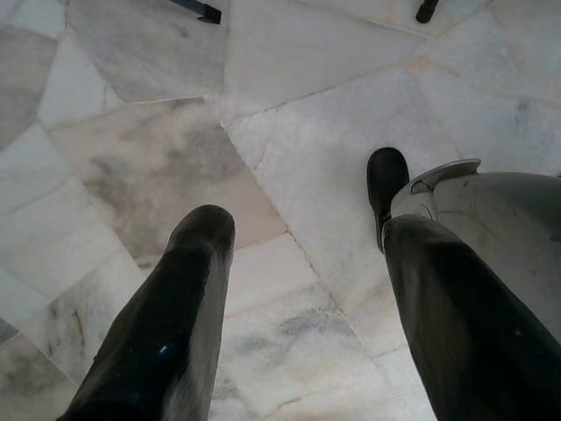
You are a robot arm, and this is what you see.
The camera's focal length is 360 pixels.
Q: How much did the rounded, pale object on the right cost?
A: The photo can't tell us its price.
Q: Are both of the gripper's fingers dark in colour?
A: Yes, both are black.
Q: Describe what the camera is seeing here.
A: Two dark gripper fingers reach in from the bottom over a surface of irregular white, grey and brownish stone pieces. On the right is a rounded, shiny pale object with a black part sticking out beside it. The ends of two thin dark objects show along the top edge.
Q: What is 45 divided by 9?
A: It's 5.
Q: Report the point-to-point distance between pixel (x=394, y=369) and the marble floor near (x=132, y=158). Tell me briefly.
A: Going straight from pixel (x=394, y=369) to the marble floor near (x=132, y=158) covers 63.8 centimeters.
